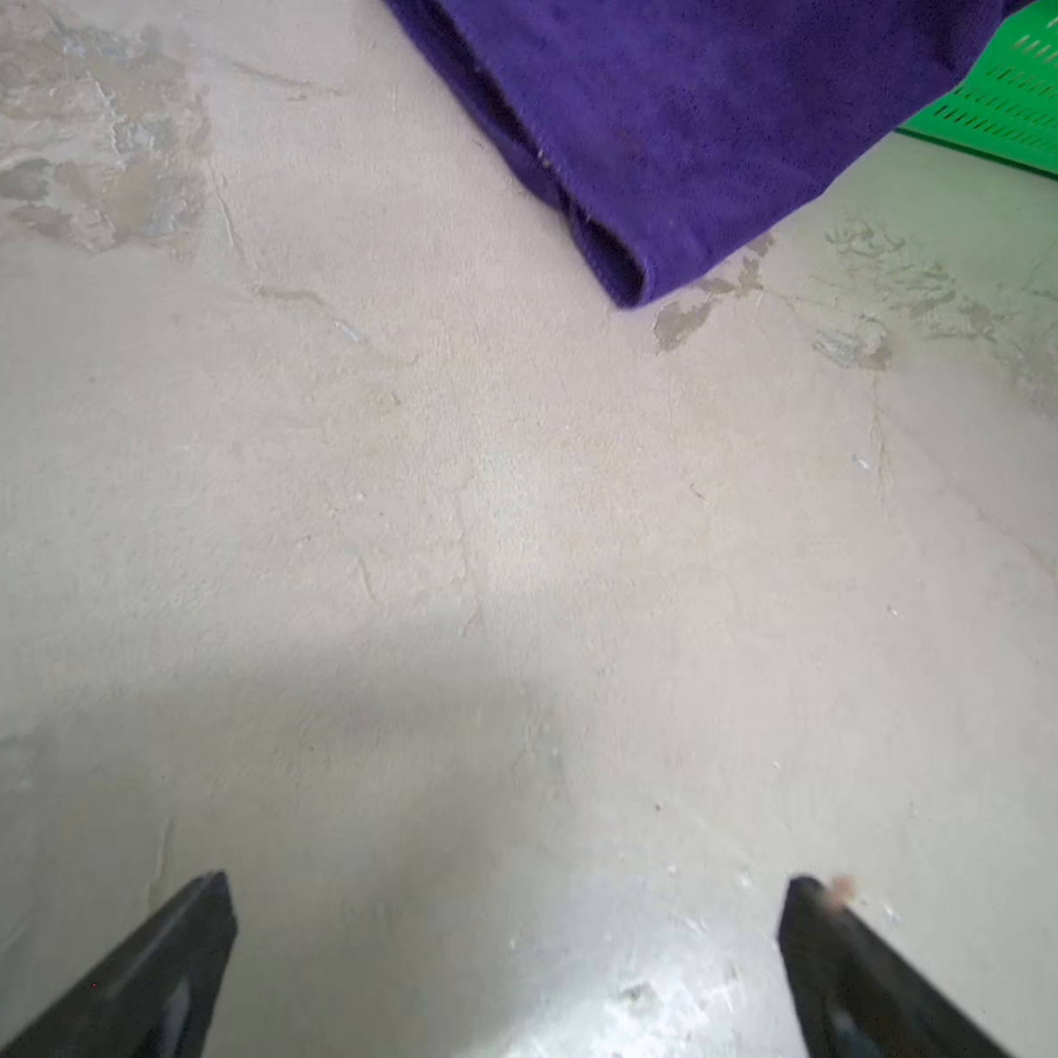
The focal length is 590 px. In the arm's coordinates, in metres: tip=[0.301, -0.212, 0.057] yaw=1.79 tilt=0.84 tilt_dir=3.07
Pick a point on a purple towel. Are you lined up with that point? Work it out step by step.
Purple towel: at (678, 119)
Going straight down, the gripper lands at: (439, 814)
Gap right in the image ≈ 0.094 m
Gap up in the image ≈ 0.239 m
Image right, in the arm's axes = (cos(yaw), sin(yaw)) = (cos(1.79), sin(1.79)) = (-0.217, 0.976)
Image up, in the arm's axes = (-sin(yaw), cos(yaw)) = (-0.976, -0.217)
Move = gap right × image right + gap up × image up = 0.094 × (-0.217, 0.976) + 0.239 × (-0.976, -0.217) = (-0.254, 0.040) m
Goal = tip + move = (0.301, -0.212) + (-0.254, 0.040) = (0.047, -0.172) m
Distance to move = √((-0.254)² + 0.040²) = 0.257 m
Lined up (within 0.02 m)? 0.257 ≥ 0.02, so no
